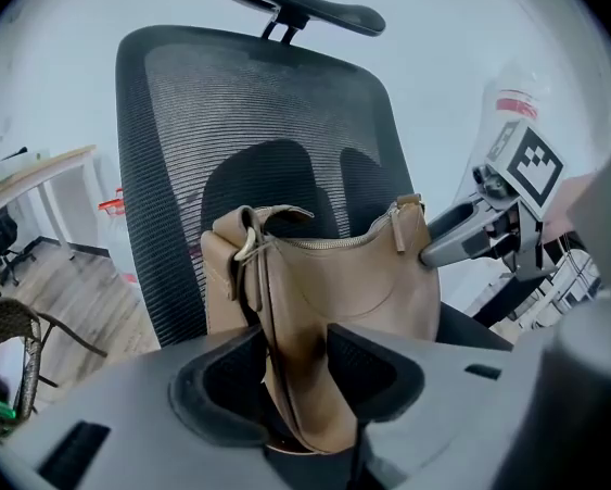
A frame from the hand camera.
Find the distance between the surface at (412,322) and the surface at (365,309). In cm, please.
8 centimetres
Find the distance between the surface at (365,309) and the camera. In cm, please.
13 centimetres
How far off is the surface at (205,158) from whoever took this picture (cm)?
12 centimetres
Distance of the surface at (292,171) from the lens (cm)?
17 centimetres
What distance separates the surface at (300,121) from the surface at (292,171) (cm)?
8 centimetres
Distance between the surface at (189,193) and the surface at (277,313) please
In cm, please.
12 centimetres
For this image, determine the depth of the surface at (412,322). In cm, please.
15 centimetres
